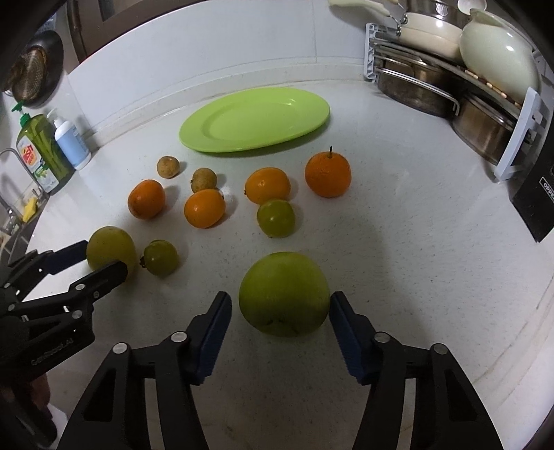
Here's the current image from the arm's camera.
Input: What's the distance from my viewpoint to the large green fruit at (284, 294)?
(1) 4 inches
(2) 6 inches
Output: 1
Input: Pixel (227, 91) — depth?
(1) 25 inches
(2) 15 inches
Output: 2
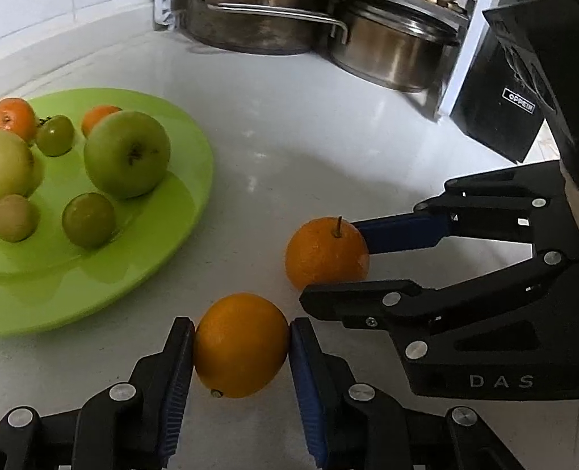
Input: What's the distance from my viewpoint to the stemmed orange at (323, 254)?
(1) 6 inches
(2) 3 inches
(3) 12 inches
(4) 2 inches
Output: 1
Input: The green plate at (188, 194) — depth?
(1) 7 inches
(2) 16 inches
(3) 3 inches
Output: 1
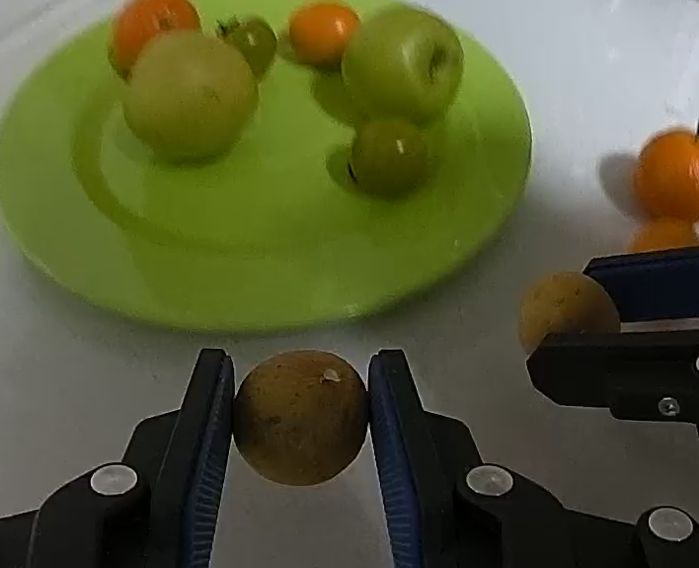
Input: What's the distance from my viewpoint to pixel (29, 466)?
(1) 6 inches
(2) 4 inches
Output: 1
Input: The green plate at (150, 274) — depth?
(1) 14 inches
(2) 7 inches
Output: 2
